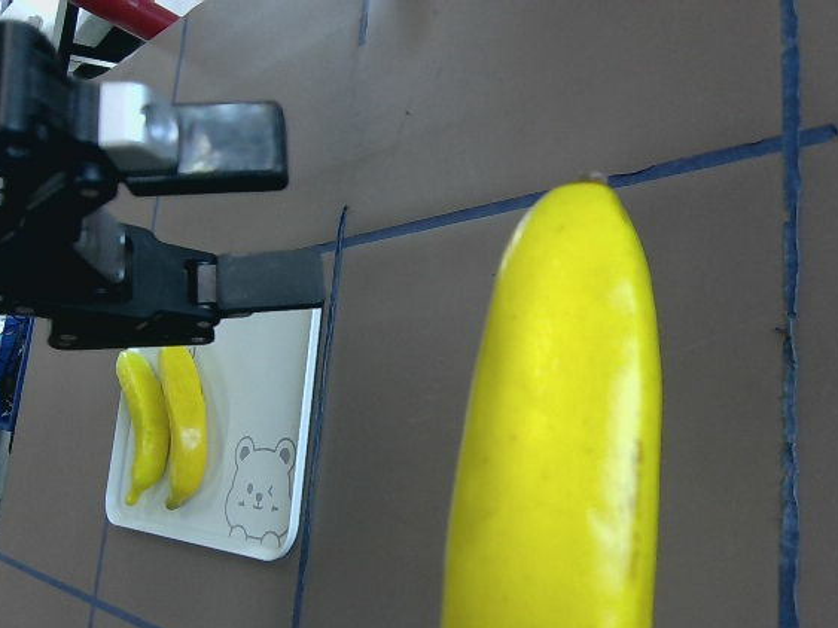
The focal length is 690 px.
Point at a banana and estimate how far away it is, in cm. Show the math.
Location: (552, 514)
Edge pixels: (462, 444), (658, 456)
Size in the image = √((658 − 462)² + (456 − 444)²) = 196 px
Actual size ≈ 3.7 cm
Distance from the camera = focal length × actual size ÷ size in the image = 690 × 3.7 ÷ 196 = 13.0 cm
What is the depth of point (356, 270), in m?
0.628
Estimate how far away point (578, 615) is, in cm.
11.5
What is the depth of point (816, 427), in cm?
35.8
